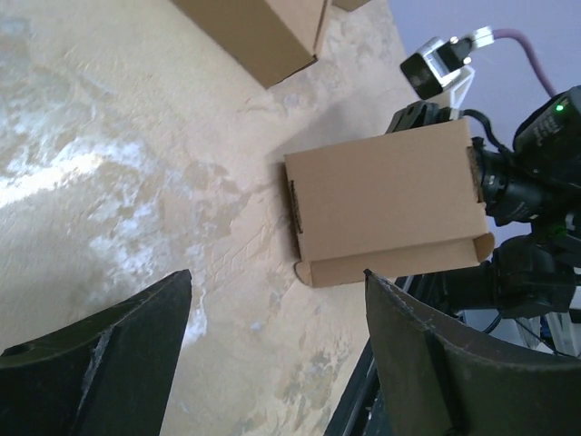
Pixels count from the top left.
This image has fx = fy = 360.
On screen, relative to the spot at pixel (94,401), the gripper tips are higher.
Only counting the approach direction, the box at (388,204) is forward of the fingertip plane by 9.1 centimeters.
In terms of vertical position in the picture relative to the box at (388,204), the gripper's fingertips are further down.
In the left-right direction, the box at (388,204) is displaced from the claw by 7.2 centimeters to the right.
